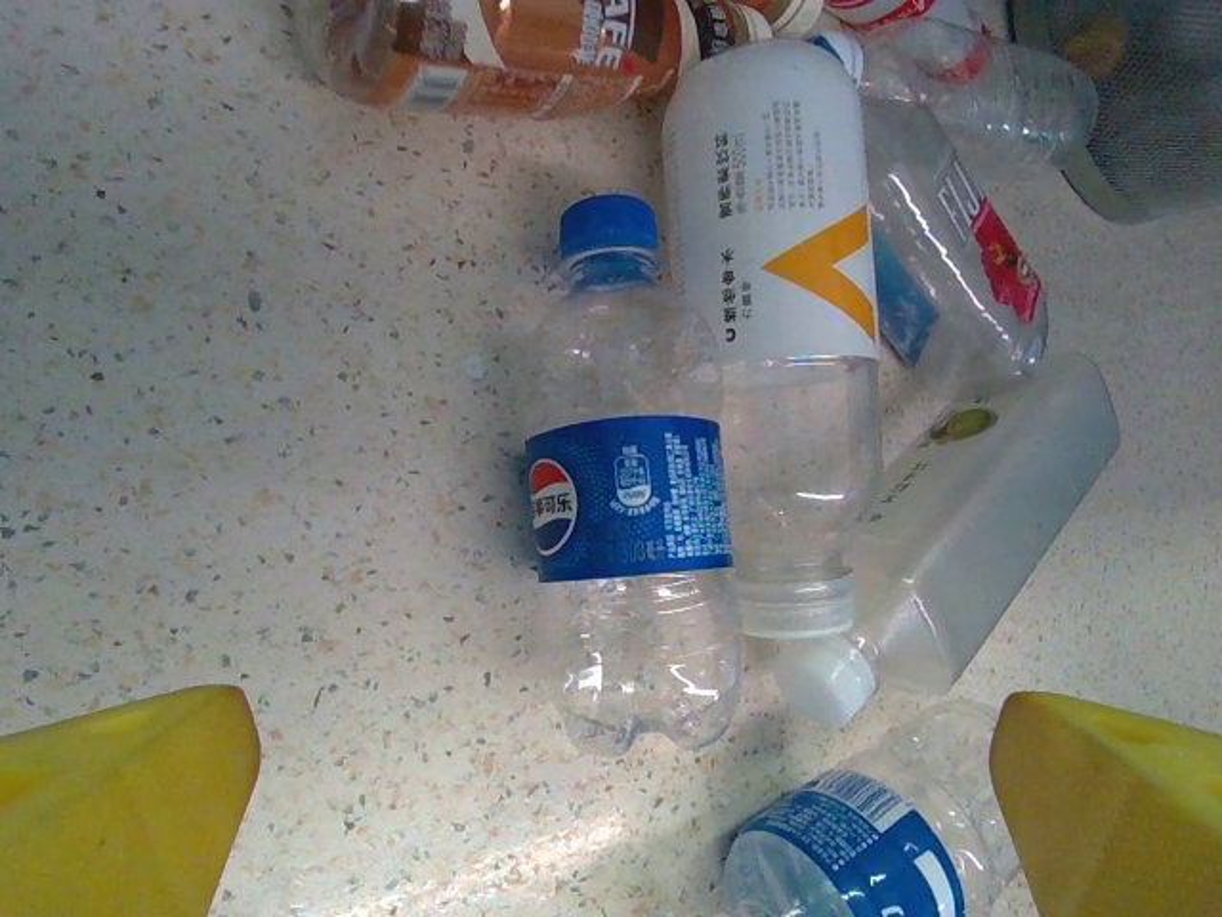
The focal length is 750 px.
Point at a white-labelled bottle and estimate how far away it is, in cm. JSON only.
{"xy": [766, 157], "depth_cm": 22.4}
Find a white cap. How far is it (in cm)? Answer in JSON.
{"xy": [825, 677], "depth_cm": 24.1}
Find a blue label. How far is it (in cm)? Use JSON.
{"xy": [625, 488], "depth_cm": 19.3}
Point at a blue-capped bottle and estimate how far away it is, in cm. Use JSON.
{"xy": [638, 625], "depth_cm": 19.3}
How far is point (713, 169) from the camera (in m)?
0.232
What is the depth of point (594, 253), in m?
0.217
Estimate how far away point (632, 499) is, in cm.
19.2
